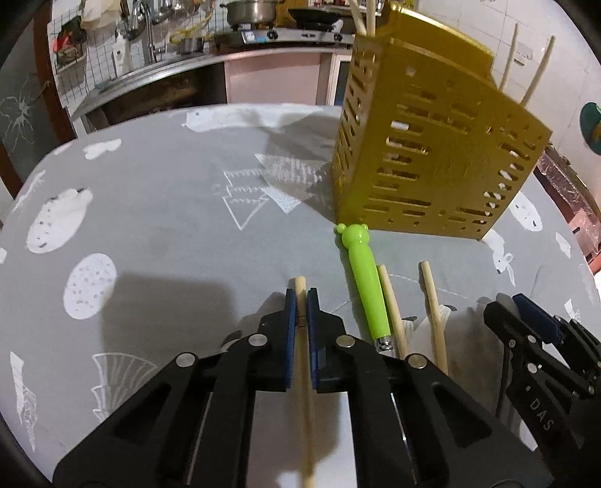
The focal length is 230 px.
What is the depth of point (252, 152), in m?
0.21
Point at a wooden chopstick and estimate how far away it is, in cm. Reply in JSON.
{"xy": [431, 290], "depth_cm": 13.5}
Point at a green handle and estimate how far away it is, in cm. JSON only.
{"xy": [355, 236], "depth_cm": 14.9}
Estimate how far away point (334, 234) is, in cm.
16.2
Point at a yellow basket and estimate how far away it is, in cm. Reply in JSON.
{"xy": [435, 151], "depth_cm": 11.2}
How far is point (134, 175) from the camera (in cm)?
18.6
